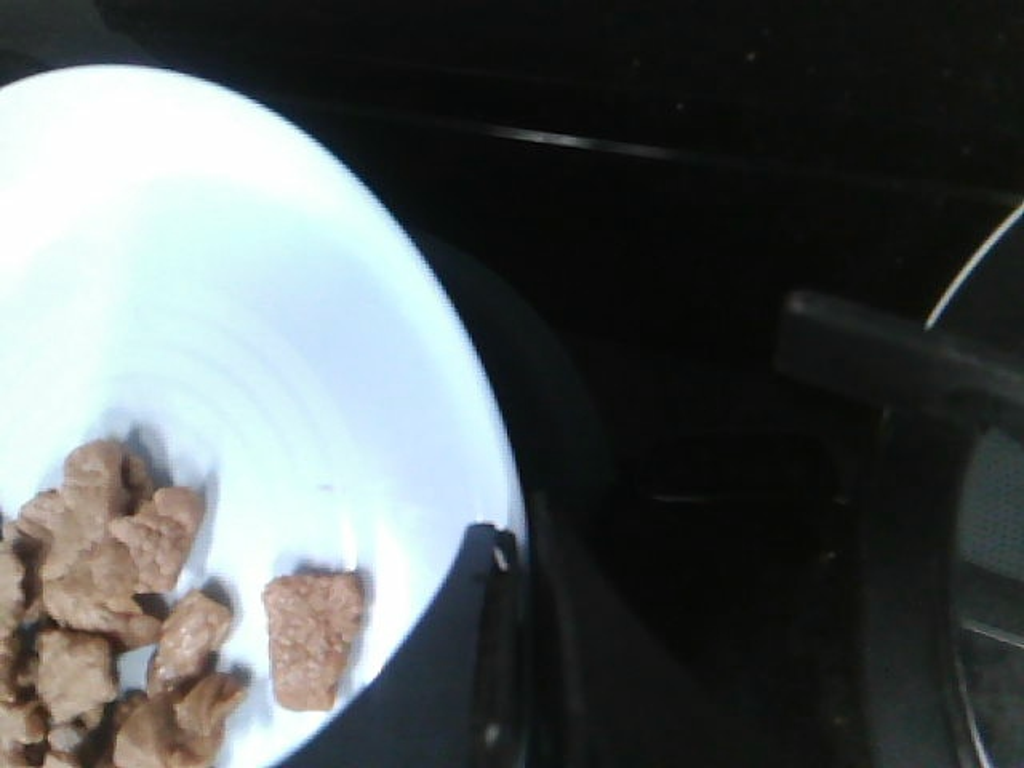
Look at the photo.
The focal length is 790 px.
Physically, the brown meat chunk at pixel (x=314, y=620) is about 2 centimeters in length.
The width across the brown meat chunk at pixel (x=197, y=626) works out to 1 centimeter.
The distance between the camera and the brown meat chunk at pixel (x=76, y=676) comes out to 15 centimeters.
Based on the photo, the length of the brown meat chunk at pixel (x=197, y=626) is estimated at 2 centimeters.
